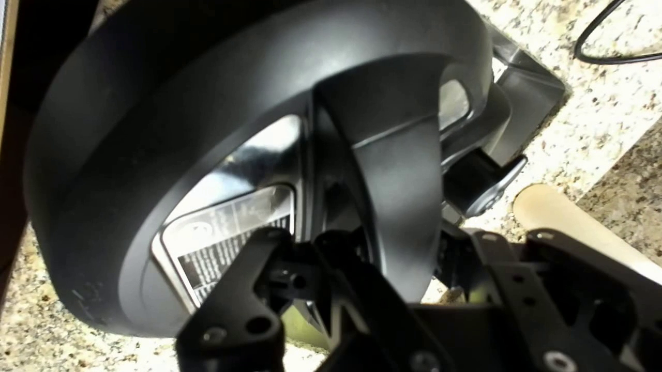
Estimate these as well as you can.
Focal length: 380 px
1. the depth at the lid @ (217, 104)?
approximately 10.6cm
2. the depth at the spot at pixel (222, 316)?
approximately 9.0cm
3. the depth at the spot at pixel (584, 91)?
approximately 45.3cm
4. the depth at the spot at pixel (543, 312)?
approximately 8.4cm
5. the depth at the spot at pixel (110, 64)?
approximately 10.2cm
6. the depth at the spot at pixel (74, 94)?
approximately 10.7cm
